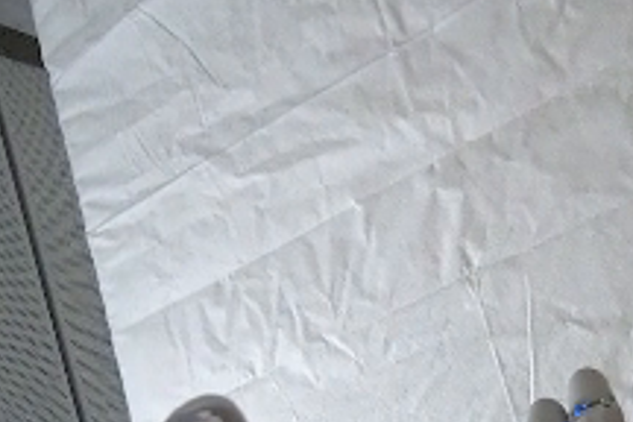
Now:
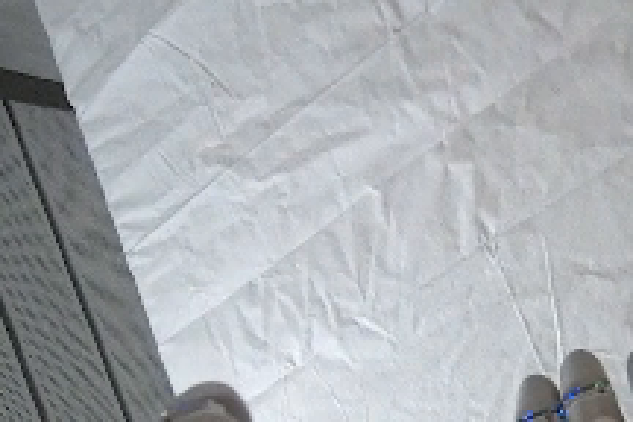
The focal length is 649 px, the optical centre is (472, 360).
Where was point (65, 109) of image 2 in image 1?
[42, 72]
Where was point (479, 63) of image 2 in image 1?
[479, 89]
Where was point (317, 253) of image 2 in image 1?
[291, 261]
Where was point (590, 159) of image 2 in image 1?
[583, 205]
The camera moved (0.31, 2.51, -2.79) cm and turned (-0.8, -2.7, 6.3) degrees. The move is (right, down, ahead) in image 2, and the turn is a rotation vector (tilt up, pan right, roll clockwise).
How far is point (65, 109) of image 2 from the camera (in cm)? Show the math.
Match in image 1: (42, 72)
Lens distortion: small, but non-square pixels can throw off triangulation
Depth by eye ≈ 179.7 cm
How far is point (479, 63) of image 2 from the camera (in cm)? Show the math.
Match in image 1: (479, 89)
Lens distortion: small, but non-square pixels can throw off triangulation
Depth by eye ≈ 67.7 cm
